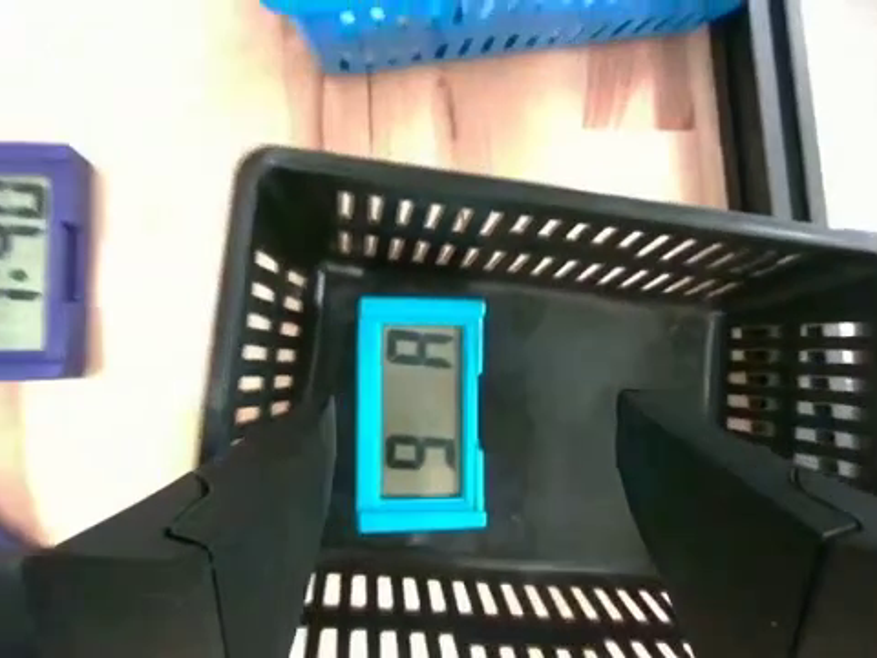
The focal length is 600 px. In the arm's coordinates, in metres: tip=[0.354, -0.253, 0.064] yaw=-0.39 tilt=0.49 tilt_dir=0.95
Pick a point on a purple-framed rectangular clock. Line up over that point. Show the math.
Purple-framed rectangular clock: at (6, 249)
Going straight down, the gripper lands at: (447, 419)
Gap right in the image ≈ -0.115 m
Gap up in the image ≈ 0.043 m
Image right, in the arm's axes = (cos(yaw), sin(yaw)) = (cos(-0.39), sin(-0.39)) = (0.925, -0.380)
Image up, in the arm's axes = (-sin(yaw), cos(yaw)) = (0.380, 0.925)
Move = gap right × image right + gap up × image up = -0.115 × (0.925, -0.380) + 0.043 × (0.380, 0.925) = (-0.090, 0.083) m
Target = tip + move = (0.354, -0.253) + (-0.090, 0.083) = (0.264, -0.170) m
Length of the move = √((-0.090)² + 0.083²) = 0.122 m
Lined up already (within 0.02 m)? 0.122 ≥ 0.02, so no
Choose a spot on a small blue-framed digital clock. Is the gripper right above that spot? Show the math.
Small blue-framed digital clock: at (421, 331)
Going straight down, the gripper lands at: (447, 419)
Gap right in the image ≈ -0.006 m
Gap up in the image ≈ 0.023 m
Image right, in the arm's axes = (cos(yaw), sin(yaw)) = (cos(-0.39), sin(-0.39)) = (0.925, -0.380)
Image up, in the arm's axes = (-sin(yaw), cos(yaw)) = (0.380, 0.925)
Move = gap right × image right + gap up × image up = -0.006 × (0.925, -0.380) + 0.023 × (0.380, 0.925) = (0.003, 0.024) m
Target = tip + move = (0.354, -0.253) + (0.003, 0.024) = (0.357, -0.229) m
Length of the move = √(0.003² + 0.024²) = 0.024 m
Lined up (within 0.02 m)? 0.024 ≥ 0.02, so no
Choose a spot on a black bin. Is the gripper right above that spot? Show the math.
Black bin: at (729, 309)
Going straight down, the gripper lands at: (447, 419)
Gap right in the image ≈ 0.089 m
Gap up in the image ≈ 0.032 m
Image right, in the arm's axes = (cos(yaw), sin(yaw)) = (cos(-0.39), sin(-0.39)) = (0.925, -0.380)
Image up, in the arm's axes = (-sin(yaw), cos(yaw)) = (0.380, 0.925)
Move = gap right × image right + gap up × image up = 0.089 × (0.925, -0.380) + 0.032 × (0.380, 0.925) = (0.094, -0.004) m
Target = tip + move = (0.354, -0.253) + (0.094, -0.004) = (0.448, -0.257) m
Length of the move = √(0.094² + (-0.004)²) = 0.094 m
Lined up (within 0.02 m)? 0.094 ≥ 0.02, so no
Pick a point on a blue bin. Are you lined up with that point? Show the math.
Blue bin: at (375, 35)
Going straight down, the gripper lands at: (447, 419)
Gap right in the image ≈ -0.021 m
Gap up in the image ≈ 0.096 m
Image right, in the arm's axes = (cos(yaw), sin(yaw)) = (cos(-0.39), sin(-0.39)) = (0.925, -0.380)
Image up, in the arm's axes = (-sin(yaw), cos(yaw)) = (0.380, 0.925)
Move = gap right × image right + gap up × image up = -0.021 × (0.925, -0.380) + 0.096 × (0.380, 0.925) = (0.017, 0.097) m
Target = tip + move = (0.354, -0.253) + (0.017, 0.097) = (0.371, -0.156) m
Length of the move = √(0.017² + 0.097²) = 0.098 m
Lined up (within 0.02 m)? 0.098 ≥ 0.02, so no
